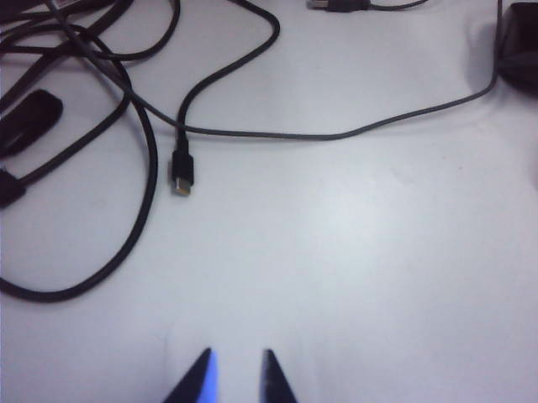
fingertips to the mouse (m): 0.241
